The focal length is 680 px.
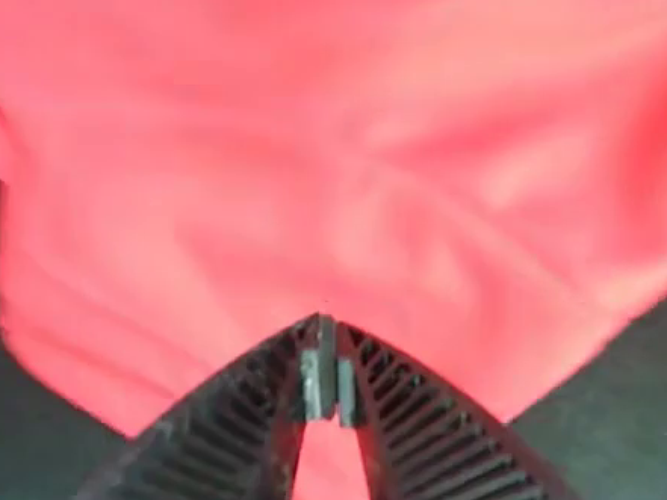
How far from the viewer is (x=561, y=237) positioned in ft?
0.557

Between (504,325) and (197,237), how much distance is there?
0.083 meters

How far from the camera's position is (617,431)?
0.184 m

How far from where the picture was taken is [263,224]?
173 millimetres

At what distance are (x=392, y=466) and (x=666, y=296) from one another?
11.3cm

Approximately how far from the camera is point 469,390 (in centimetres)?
18.3

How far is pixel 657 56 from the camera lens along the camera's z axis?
15.8 cm

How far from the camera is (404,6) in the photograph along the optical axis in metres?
0.157

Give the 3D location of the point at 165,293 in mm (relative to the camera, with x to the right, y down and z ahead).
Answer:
(-43, 11, 181)

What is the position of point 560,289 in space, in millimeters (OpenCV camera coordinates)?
(59, 10, 173)

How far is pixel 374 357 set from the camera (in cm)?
12.3

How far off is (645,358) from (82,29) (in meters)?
0.164

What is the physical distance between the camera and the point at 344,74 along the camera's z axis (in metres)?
0.163

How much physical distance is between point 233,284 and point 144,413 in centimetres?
4.5

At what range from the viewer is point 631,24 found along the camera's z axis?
156 mm

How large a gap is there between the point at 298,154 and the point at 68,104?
0.056 meters

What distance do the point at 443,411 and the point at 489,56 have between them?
92mm

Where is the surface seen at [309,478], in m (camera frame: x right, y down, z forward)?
(-0.007, 0.063, 0.193)
